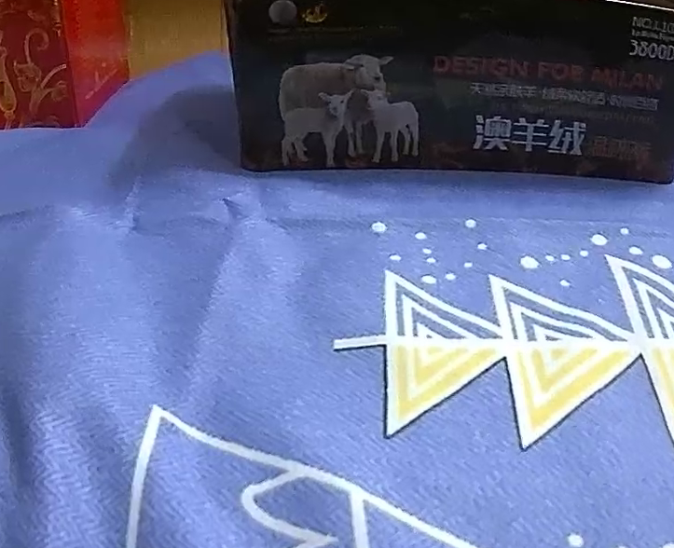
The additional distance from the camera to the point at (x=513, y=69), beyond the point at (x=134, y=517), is 12.7 centimeters.
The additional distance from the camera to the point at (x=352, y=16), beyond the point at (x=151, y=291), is 4.2 centimeters.
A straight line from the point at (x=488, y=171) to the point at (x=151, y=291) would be 16.1 centimeters long.
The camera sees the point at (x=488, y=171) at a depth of 31.1 centimeters.
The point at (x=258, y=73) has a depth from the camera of 29.1 centimeters.
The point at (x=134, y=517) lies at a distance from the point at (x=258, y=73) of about 19.8 centimeters.
